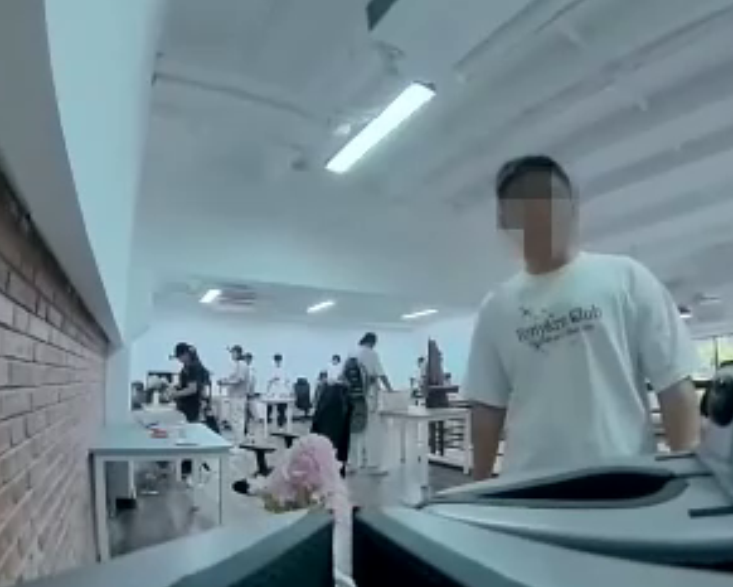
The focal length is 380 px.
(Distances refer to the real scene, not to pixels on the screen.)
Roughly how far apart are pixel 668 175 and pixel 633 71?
6.251 ft

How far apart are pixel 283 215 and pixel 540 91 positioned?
2608 millimetres

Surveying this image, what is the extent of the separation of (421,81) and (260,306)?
3.546m

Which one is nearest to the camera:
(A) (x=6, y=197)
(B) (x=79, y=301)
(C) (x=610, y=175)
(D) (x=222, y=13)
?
(A) (x=6, y=197)

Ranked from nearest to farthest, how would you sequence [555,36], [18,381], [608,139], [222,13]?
[18,381]
[222,13]
[555,36]
[608,139]

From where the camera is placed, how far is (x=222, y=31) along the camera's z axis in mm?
2005

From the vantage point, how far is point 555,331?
0.794 meters

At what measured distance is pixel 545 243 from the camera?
84.4 cm

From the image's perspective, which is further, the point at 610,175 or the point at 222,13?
the point at 610,175

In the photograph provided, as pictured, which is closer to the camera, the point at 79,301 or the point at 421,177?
the point at 79,301

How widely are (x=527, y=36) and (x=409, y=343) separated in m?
3.818

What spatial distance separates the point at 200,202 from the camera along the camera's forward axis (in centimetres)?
326.1

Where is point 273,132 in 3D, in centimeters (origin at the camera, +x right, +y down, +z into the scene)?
(-72.5, -129.8, 287.6)

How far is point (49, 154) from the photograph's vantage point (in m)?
0.388

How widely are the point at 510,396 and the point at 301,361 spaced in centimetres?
413.4

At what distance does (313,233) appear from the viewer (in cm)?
391.7

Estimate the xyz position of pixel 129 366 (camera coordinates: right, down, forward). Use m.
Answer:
(-1.944, 0.575, 2.735)

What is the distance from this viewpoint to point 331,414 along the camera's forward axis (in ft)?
7.253

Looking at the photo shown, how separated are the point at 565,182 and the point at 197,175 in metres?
3.263

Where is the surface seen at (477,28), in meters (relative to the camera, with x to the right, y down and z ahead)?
(0.570, -1.347, 1.716)

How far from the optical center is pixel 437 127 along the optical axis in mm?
3429

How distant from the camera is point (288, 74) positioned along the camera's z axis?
95.93 inches

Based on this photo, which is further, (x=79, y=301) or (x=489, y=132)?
(x=489, y=132)
